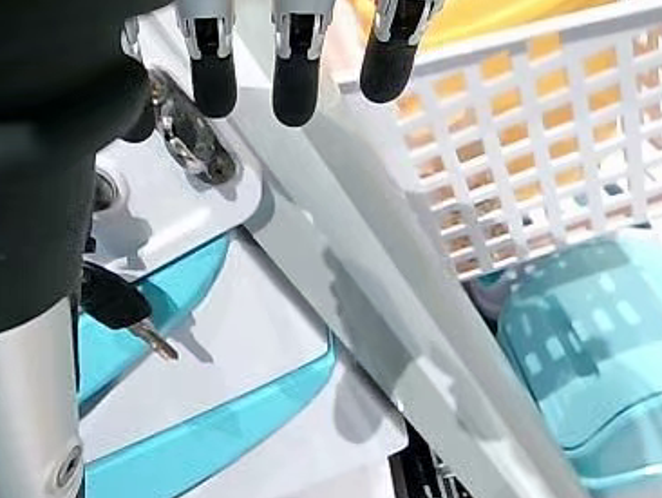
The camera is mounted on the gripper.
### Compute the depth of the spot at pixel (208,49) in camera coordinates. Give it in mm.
It's roughly 130 millimetres from the lens.

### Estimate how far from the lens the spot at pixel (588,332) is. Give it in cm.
About 46.4 centimetres.

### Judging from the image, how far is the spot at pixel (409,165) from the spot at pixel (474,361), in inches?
approx 4.3 inches

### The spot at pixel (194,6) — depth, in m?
About 0.119 metres.

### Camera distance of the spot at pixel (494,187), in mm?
Somewhere near 307 millimetres.

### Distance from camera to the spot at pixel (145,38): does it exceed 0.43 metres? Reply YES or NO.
NO.

